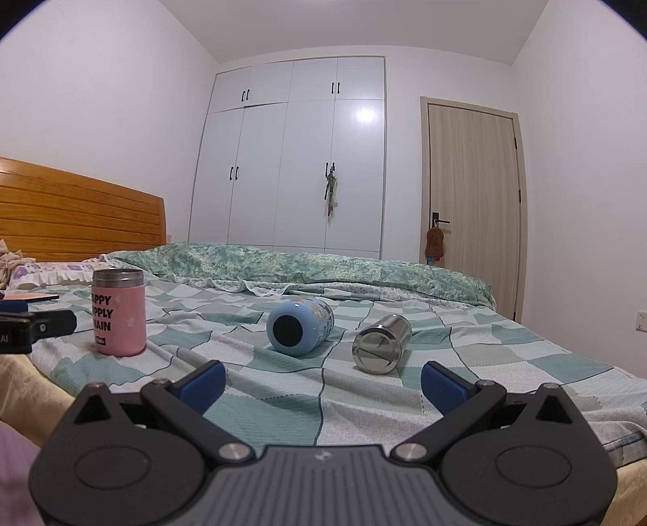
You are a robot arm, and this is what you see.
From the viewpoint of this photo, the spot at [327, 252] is 8 feet away.
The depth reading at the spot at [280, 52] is 7 feet.
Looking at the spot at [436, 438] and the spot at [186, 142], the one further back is the spot at [186, 142].
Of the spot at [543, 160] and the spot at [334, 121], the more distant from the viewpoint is the spot at [334, 121].
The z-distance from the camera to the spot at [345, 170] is 7 feet.
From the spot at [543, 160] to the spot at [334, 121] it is 6 feet.
